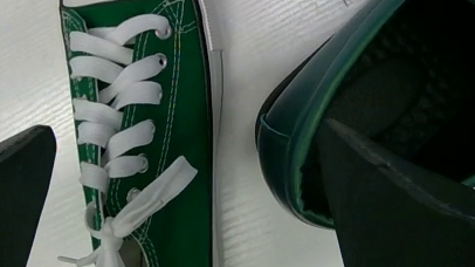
Prompt: If the robot finishes with the dark green loafer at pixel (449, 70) and moves on to the green canvas sneaker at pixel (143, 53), is its sideways motion in the image to the left or right?
[1] left [2] right
Response: 1

Prompt: Which way should the camera turn, right or left, for the green canvas sneaker to leave the frame before whatever is at the centre of the current view does?
[1] right [2] left
Response: 1

Prompt: If this photo were rotated 180 degrees, would the dark green loafer end up left of centre?
[1] no [2] yes
Response: 2

